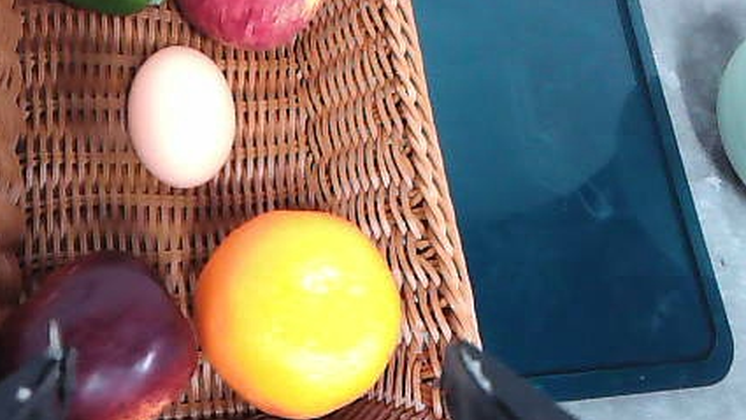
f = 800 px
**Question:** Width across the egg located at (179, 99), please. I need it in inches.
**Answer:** about 1.7 in

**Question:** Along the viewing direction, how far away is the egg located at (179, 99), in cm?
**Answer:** about 31.5 cm

